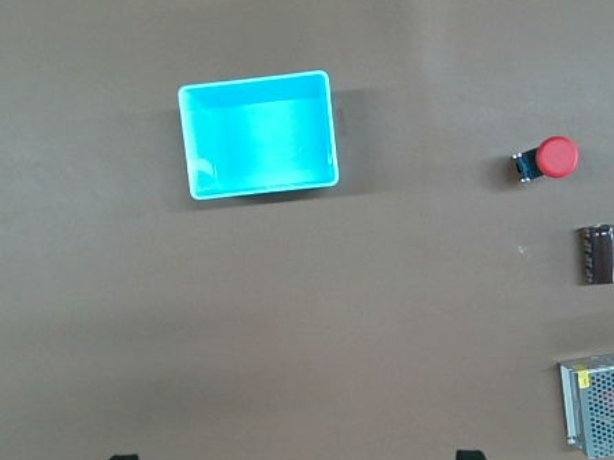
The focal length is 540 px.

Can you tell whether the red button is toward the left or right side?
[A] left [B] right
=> B
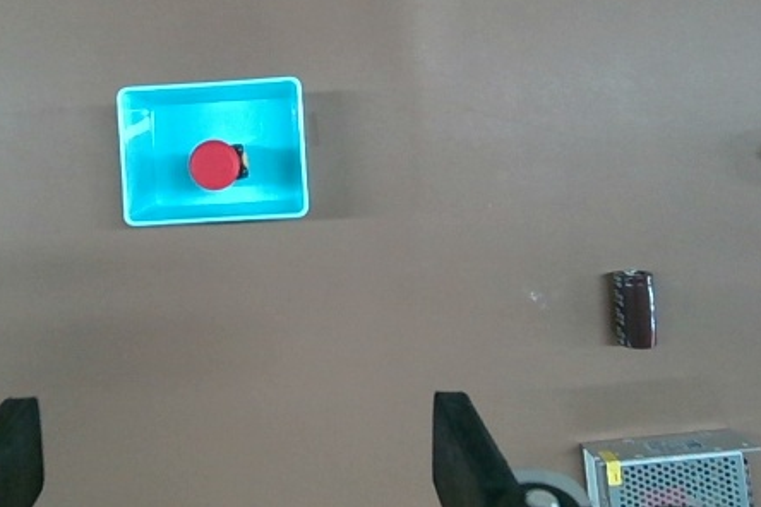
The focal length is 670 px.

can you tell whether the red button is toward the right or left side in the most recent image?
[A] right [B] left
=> B
